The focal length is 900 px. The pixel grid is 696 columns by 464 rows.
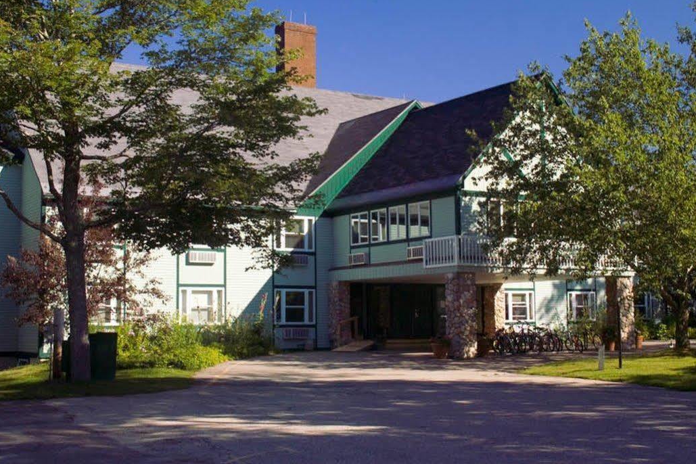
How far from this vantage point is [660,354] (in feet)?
93.4

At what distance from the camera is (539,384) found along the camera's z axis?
20.7 m

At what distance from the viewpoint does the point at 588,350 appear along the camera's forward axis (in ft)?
109

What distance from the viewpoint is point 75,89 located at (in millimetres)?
17033

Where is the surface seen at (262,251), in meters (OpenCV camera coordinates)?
(-2.12, 0.48, 22.31)

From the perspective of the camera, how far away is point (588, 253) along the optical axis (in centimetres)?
2626

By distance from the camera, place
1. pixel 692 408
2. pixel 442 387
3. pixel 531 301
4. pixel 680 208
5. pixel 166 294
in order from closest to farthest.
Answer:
1. pixel 692 408
2. pixel 442 387
3. pixel 680 208
4. pixel 166 294
5. pixel 531 301

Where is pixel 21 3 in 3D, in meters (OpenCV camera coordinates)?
(-6.70, -4.70, 18.06)

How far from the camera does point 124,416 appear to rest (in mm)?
14809

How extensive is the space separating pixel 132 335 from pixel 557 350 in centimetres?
1515

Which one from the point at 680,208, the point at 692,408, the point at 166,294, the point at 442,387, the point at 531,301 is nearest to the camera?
the point at 692,408

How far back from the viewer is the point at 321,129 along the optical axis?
4224 cm

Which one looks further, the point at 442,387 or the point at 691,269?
the point at 691,269

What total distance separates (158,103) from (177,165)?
1641 millimetres

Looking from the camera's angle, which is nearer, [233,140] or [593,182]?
[233,140]

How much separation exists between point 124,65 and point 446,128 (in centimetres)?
1429

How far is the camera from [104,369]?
21.4 m

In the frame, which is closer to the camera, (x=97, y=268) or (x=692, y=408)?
(x=692, y=408)

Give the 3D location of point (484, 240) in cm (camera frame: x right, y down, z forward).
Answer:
(459, 28, 3050)

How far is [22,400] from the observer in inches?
707

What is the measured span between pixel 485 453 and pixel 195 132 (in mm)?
11514

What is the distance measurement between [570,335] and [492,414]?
65.9ft

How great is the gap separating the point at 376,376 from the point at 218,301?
12252mm
